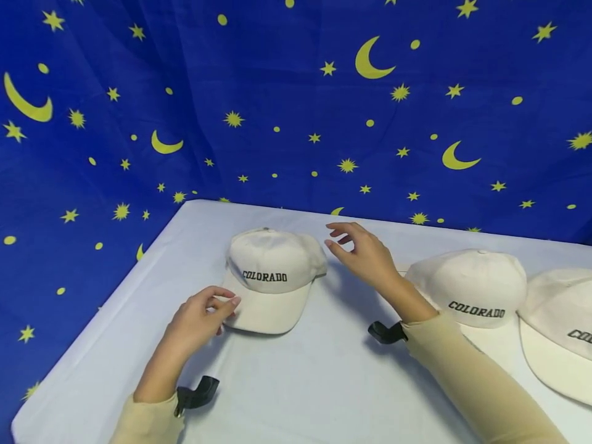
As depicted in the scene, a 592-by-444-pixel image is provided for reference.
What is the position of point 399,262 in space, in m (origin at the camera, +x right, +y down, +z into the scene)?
(0.218, 0.094, 0.613)

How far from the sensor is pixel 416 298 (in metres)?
0.429

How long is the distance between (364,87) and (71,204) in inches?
21.08

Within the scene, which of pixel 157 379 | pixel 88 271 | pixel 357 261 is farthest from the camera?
pixel 88 271

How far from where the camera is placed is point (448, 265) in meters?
0.510

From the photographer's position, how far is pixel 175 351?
372mm

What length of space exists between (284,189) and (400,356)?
0.466 metres

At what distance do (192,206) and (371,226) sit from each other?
1.559ft

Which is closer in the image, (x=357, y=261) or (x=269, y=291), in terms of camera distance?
(x=357, y=261)

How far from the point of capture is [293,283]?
0.551 metres

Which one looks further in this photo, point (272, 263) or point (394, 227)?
point (394, 227)

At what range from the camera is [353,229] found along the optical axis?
1.643 feet

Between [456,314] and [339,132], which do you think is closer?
[456,314]

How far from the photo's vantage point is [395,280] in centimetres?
44.5

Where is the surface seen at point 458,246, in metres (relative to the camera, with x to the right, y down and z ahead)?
(0.365, 0.062, 0.661)

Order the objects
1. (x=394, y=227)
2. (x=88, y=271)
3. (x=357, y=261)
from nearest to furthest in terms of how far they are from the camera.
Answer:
(x=357, y=261) < (x=88, y=271) < (x=394, y=227)

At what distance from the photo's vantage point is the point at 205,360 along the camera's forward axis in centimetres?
49.5

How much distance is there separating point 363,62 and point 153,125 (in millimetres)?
438

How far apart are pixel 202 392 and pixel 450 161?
0.628 m

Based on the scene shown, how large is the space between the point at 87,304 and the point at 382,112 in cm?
68.5

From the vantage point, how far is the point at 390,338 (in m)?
0.445

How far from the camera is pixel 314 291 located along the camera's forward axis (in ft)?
1.924

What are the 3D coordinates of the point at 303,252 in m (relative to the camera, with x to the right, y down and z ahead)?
(0.014, 0.065, 0.550)
